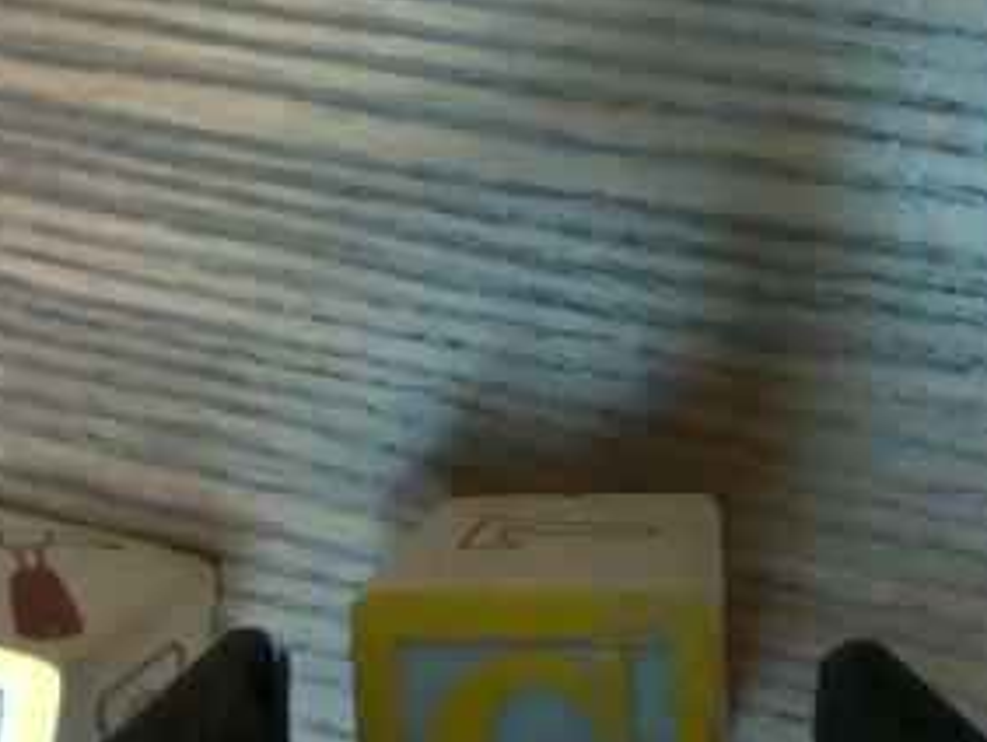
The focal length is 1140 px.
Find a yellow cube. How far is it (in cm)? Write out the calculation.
Position in the image: (540, 614)
Edge pixels: (358, 703), (726, 703)
Size in pixels = 726 - 358 = 368 px
Actual size ≈ 2.8 cm
Distance from the camera = focal length * actual size / size in pixels = 1140 * 2.8 / 368 = 8.7 cm
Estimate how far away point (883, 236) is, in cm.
11.5
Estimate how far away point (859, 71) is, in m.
0.114
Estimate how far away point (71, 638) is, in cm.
10.1
